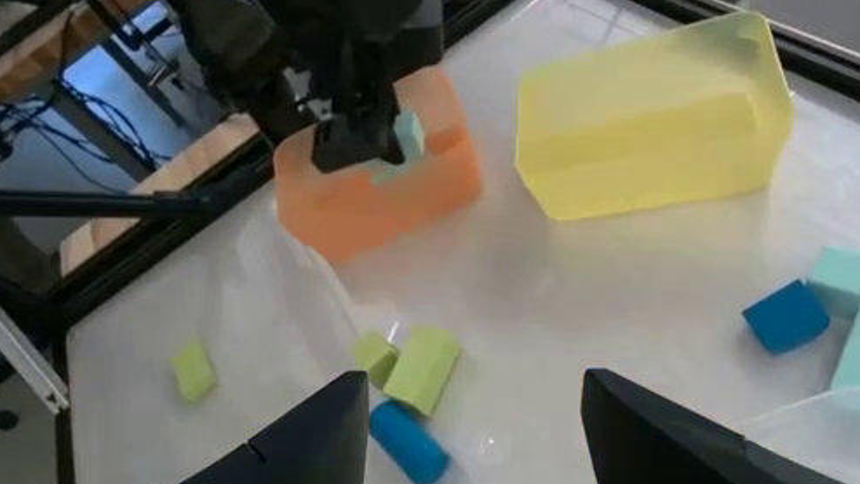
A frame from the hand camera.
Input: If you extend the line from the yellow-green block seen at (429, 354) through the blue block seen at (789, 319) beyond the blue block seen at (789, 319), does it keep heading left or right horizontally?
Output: Right
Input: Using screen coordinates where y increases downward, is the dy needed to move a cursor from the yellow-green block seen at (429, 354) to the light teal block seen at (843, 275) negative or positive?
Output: Negative
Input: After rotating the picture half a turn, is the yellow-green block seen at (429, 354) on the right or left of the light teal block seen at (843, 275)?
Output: Right
